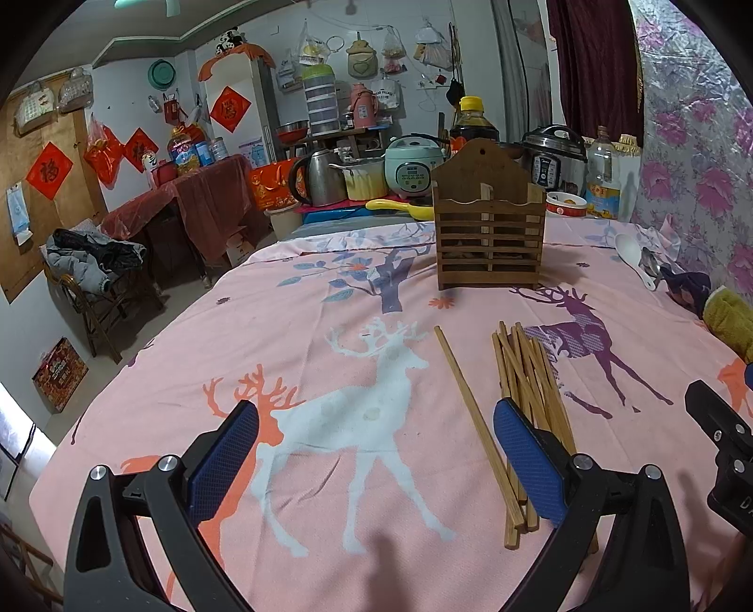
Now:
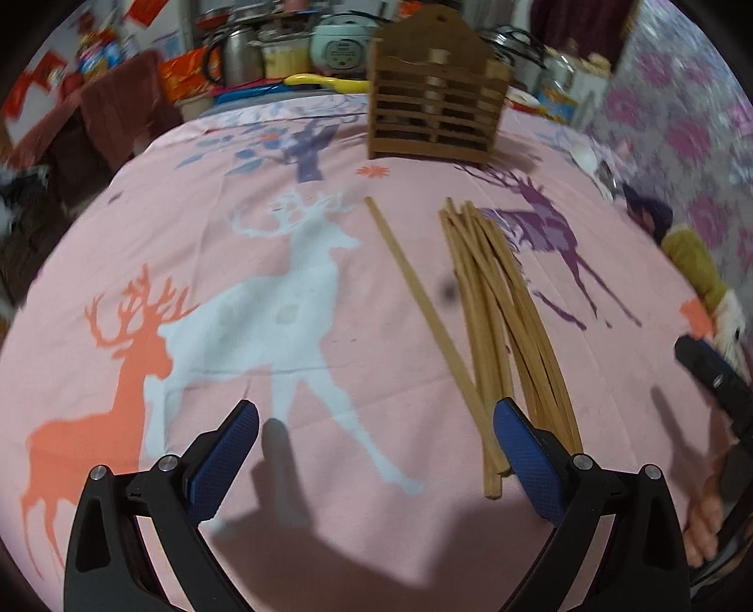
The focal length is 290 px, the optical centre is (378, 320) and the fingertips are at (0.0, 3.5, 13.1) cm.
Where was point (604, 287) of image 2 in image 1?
[635, 377]
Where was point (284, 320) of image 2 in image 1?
[369, 418]
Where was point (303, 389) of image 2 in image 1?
[378, 463]
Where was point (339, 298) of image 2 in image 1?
[410, 405]
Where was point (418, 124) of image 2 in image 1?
[476, 257]
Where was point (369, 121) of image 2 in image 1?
[437, 256]
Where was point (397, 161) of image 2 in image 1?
[462, 291]
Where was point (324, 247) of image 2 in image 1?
[402, 367]
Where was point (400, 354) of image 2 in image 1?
[451, 444]
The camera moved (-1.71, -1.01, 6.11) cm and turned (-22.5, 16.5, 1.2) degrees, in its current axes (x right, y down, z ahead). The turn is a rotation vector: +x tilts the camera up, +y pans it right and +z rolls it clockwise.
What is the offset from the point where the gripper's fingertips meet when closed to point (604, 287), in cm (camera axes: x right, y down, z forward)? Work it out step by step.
In image 1: (635, 377)
Lens distortion: too large to triangulate
Estimated depth: about 19.3 cm
Right of the camera: about 19.5 cm
Down from the camera: about -2.8 cm
Offset = (right, down, depth) - fingertips = (19.5, -2.8, 19.3) - (0.0, 3.5, 13.1) = (19.5, -6.3, 6.2) cm
If I closed now, would that point be between the fingertips? no
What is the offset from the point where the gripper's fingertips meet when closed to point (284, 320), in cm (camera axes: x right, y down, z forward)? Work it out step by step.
In image 1: (369, 418)
Lens distortion: too large to triangulate
Estimated depth: about 14.9 cm
Right of the camera: about -5.0 cm
Down from the camera: about 0.0 cm
Offset = (right, down, depth) - fingertips = (-5.0, 0.0, 14.9) - (0.0, 3.5, 13.1) = (-5.0, -3.5, 1.8) cm
If I closed now, would that point be between the fingertips? no
